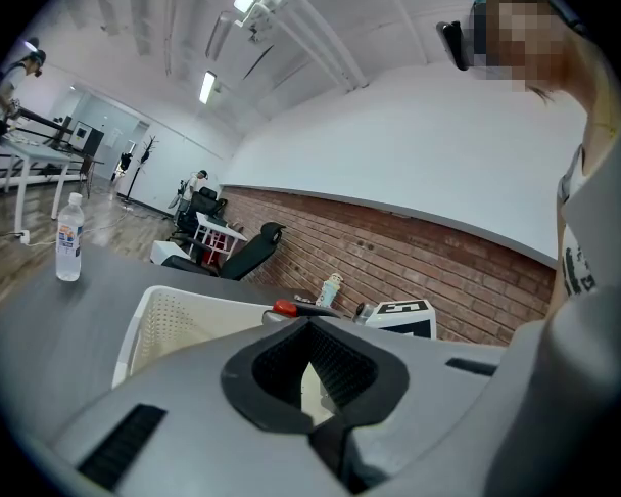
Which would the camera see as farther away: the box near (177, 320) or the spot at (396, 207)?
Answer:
the spot at (396, 207)
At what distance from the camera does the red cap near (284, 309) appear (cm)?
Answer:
19.9 centimeters
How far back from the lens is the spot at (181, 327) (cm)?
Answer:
23.1 centimeters
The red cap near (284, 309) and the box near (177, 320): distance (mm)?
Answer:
226 millimeters
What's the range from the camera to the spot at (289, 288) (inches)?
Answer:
37.2 inches
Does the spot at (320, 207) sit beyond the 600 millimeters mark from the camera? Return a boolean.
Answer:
true
